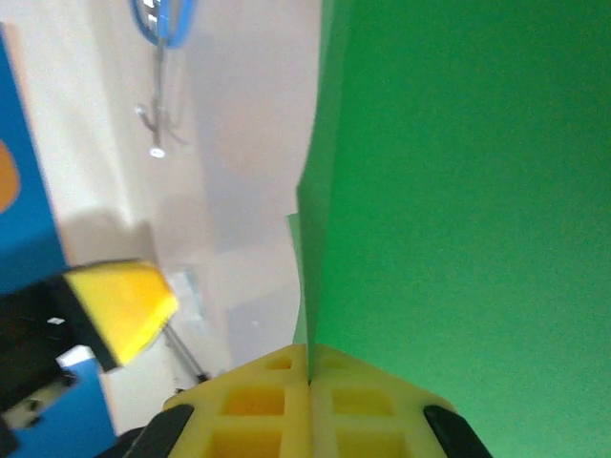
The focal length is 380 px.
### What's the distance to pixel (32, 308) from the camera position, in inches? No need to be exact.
8

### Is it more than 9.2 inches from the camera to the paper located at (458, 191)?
No

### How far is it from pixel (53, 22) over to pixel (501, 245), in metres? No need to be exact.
0.68

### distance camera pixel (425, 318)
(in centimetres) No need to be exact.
15

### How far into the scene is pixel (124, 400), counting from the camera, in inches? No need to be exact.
28

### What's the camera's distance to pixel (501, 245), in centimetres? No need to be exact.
12

